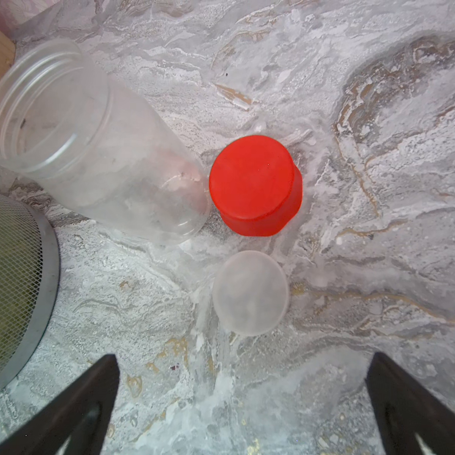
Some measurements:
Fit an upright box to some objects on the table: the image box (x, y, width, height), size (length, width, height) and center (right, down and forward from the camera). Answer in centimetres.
red plastic cap: [209, 135, 94, 101], [6.7, 6.1, 3.0], [2.3, -2.7, 19.6] cm

